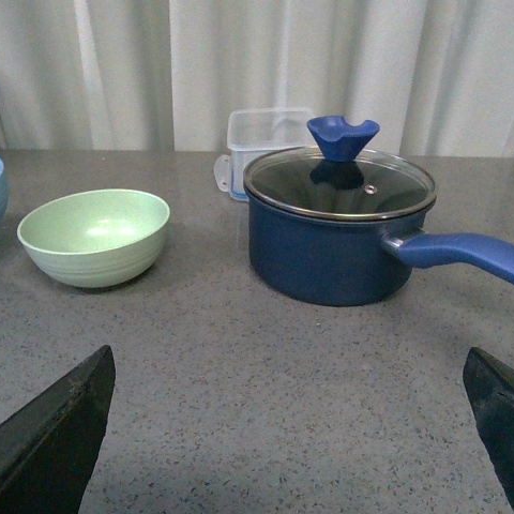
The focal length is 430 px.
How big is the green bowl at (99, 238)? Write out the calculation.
Physical size ≈ 12.2 cm
Edges: (18, 238), (166, 238)
Size in the image = 166 − 18 = 148 px
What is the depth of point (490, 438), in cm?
9.0
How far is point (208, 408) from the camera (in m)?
0.273
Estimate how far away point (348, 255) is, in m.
0.331
